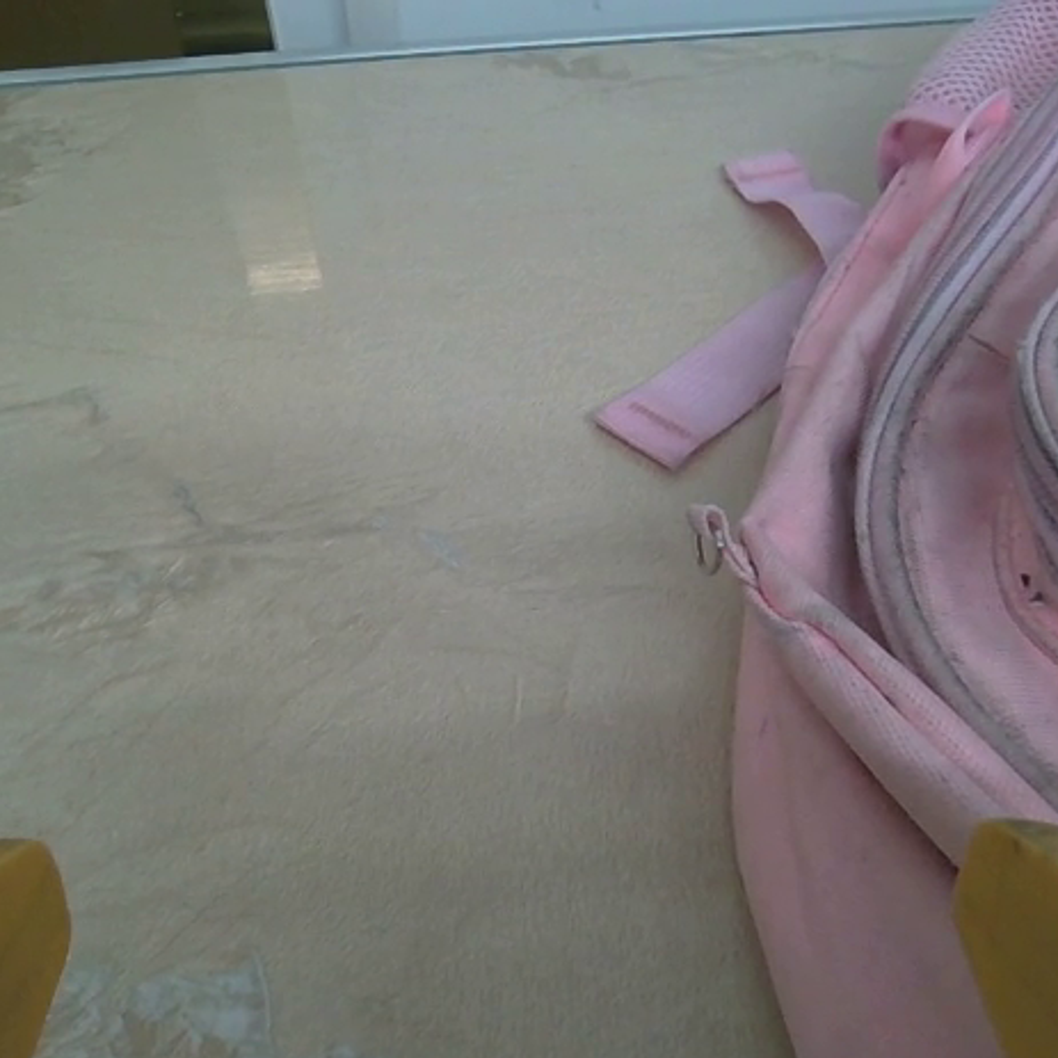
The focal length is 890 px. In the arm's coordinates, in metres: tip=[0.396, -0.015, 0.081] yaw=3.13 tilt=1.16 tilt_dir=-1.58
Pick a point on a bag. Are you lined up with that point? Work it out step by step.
Bag: at (983, 547)
Spot straight below the gripper: (509, 1015)
Gap right in the picture ≈ 0.072 m
Gap up in the picture ≈ 0.051 m
Picture right, in the arm's axes = (cos(yaw), sin(yaw)) = (cos(3.13), sin(3.13)) = (-1.000, 0.012)
Picture up, in the arm's axes = (-sin(yaw), cos(yaw)) = (-0.012, -1.000)
Move = gap right × picture right + gap up × picture up = 0.072 × (-1.000, 0.012) + 0.051 × (-0.012, -1.000) = (-0.073, -0.050) m
New position = tip + move = (0.396, -0.015) + (-0.073, -0.050) = (0.323, -0.065) m
Length of the move = √((-0.073)² + (-0.050)²) = 0.088 m
Lined up (within 0.02 m)? 0.088 ≥ 0.02, so no
